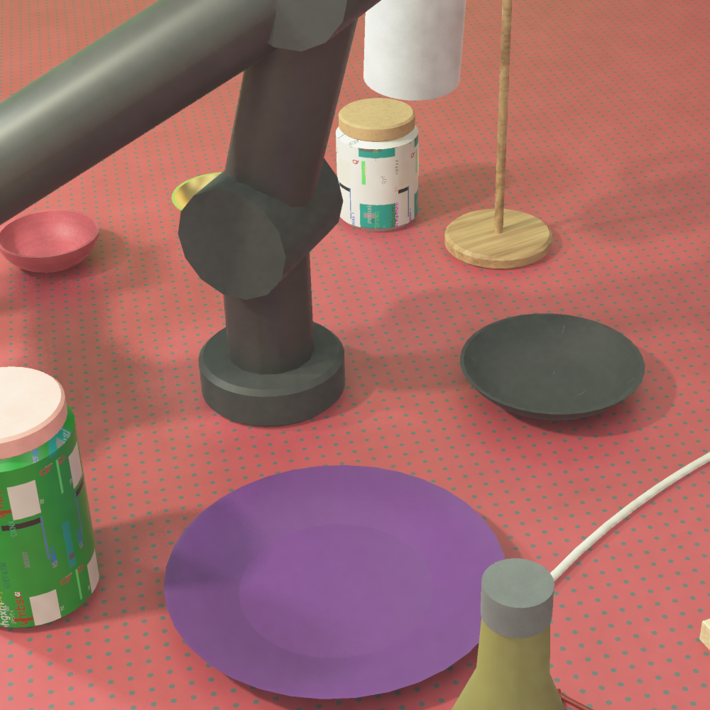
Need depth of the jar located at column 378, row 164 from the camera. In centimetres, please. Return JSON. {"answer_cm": 127.5}
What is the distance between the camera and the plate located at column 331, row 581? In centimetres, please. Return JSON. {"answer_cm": 90.4}
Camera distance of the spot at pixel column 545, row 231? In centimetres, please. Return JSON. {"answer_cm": 128.2}
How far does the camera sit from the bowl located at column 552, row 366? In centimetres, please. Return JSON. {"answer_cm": 111.1}
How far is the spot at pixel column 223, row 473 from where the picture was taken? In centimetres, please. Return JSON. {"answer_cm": 100.9}
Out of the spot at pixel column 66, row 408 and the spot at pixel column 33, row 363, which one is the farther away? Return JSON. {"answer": "spot at pixel column 33, row 363"}
